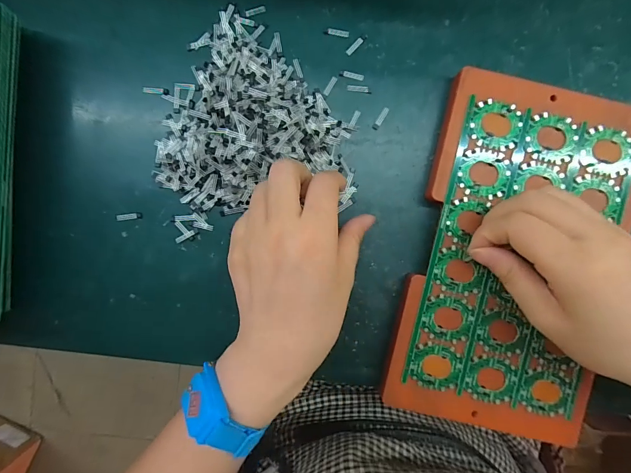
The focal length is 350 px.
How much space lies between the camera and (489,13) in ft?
0.826

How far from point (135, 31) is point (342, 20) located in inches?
5.95

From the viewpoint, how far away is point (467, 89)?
238mm

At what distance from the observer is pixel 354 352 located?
25.6 cm

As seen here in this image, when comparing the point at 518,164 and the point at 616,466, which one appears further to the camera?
the point at 616,466

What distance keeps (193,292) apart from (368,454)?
0.162 metres

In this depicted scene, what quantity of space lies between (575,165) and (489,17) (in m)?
0.122

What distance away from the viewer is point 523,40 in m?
0.253

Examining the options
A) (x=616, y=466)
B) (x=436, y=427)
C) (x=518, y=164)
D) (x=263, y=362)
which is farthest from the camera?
(x=616, y=466)

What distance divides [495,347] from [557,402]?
0.059 m

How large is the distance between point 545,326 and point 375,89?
188mm

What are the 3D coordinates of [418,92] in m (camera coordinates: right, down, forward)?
(0.075, -0.104, 0.252)

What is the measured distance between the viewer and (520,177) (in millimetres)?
241

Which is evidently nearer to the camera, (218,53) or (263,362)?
(263,362)

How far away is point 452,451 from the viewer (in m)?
0.290

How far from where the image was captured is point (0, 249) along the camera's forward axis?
8.99 inches

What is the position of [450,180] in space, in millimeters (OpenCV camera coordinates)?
(93, -39, 240)

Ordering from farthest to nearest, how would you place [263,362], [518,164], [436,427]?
[436,427], [518,164], [263,362]

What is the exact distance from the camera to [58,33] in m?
0.244

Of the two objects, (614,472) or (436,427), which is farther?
(614,472)

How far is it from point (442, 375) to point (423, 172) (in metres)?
0.144

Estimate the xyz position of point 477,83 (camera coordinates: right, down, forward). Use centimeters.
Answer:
(11.0, -10.4, 23.7)

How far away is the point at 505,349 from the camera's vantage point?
0.804ft
